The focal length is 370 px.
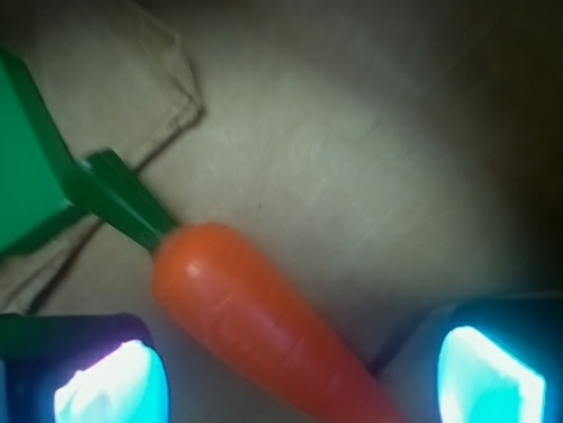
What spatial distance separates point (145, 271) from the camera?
0.114 m

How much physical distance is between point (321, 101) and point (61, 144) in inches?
3.20

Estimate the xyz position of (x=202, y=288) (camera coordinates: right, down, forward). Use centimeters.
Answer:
(-1.9, 1.9, 9.0)

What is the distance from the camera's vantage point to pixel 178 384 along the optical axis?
115mm

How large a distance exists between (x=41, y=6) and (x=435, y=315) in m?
0.161

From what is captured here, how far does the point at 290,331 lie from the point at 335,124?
0.062 meters

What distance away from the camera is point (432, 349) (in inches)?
4.43

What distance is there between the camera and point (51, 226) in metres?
0.103

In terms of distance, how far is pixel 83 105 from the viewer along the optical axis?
4.48 inches

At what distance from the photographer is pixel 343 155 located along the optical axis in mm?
114

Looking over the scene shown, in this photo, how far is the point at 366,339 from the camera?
113 mm

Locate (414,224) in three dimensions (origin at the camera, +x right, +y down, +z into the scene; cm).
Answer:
(4.1, 0.4, 11.4)

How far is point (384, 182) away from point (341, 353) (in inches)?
2.04

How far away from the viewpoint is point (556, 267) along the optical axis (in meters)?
0.111

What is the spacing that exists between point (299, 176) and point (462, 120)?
51 mm

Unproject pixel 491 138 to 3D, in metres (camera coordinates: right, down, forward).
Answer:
(0.063, -0.022, 0.108)

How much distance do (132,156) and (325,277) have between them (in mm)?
70

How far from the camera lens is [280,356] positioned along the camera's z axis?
0.092 meters
